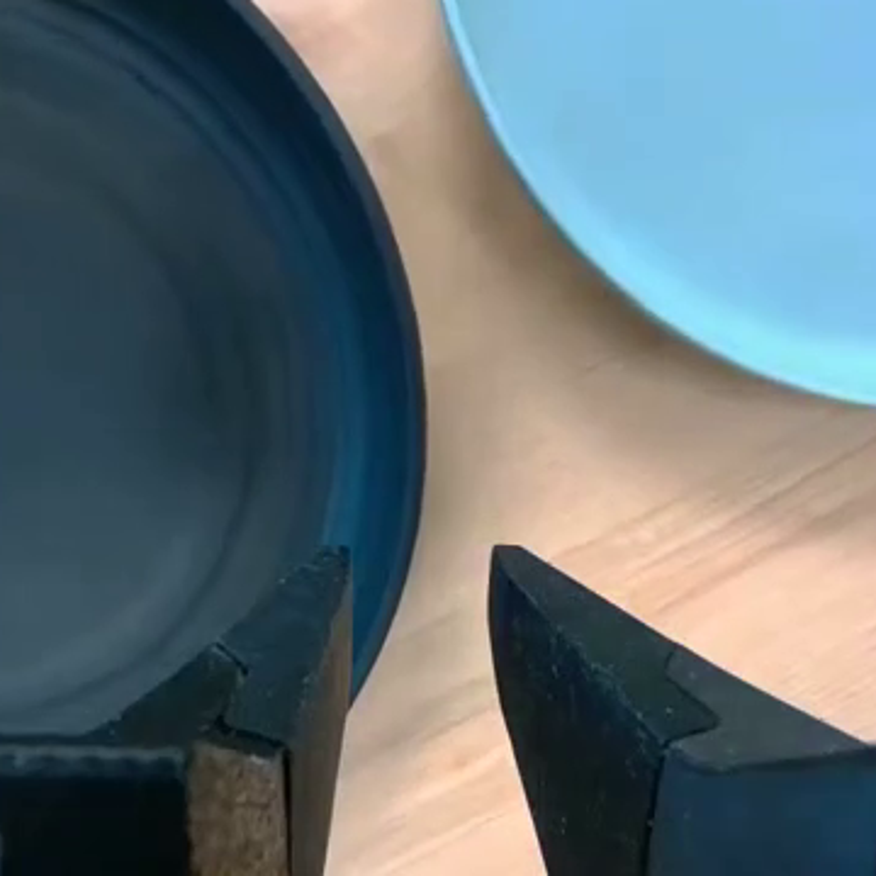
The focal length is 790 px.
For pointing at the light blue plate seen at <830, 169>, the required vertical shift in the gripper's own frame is up.
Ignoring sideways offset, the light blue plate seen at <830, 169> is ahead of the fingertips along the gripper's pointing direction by 57 millimeters.
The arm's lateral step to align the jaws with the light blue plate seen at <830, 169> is 77 millimeters right.
